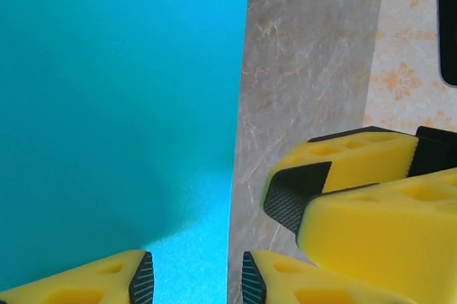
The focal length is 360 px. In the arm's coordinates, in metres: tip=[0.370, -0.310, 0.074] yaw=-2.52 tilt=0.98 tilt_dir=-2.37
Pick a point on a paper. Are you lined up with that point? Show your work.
Paper: at (80, 79)
Going straight down, the gripper lands at: (166, 251)
Offset right in the image ≈ -0.016 m
Offset up in the image ≈ 0.050 m
Image right, in the arm's axes = (cos(yaw), sin(yaw)) = (cos(-2.52), sin(-2.52)) = (-0.813, -0.582)
Image up, in the arm's axes = (-sin(yaw), cos(yaw)) = (0.582, -0.813)
Move = offset right × image right + offset up × image up = -0.016 × (-0.813, -0.582) + 0.050 × (0.582, -0.813) = (0.042, -0.031) m
Goal = tip + move = (0.370, -0.310) + (0.042, -0.031) = (0.412, -0.341) m
Length of the move = √(0.042² + (-0.031)²) = 0.052 m
Lined up (within 0.02 m)? 0.052 ≥ 0.02, so no
